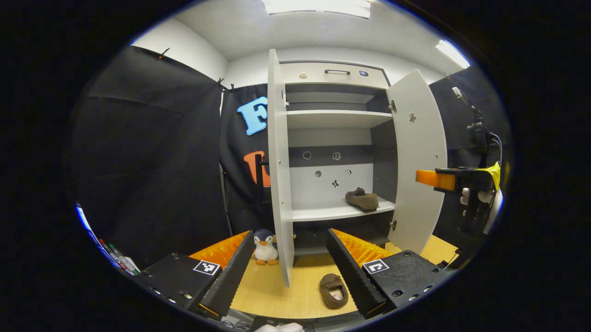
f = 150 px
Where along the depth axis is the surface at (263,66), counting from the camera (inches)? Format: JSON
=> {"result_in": 58.0}
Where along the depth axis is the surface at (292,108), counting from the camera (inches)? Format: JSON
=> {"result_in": 32.0}
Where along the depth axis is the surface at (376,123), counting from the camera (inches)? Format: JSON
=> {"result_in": 26.9}
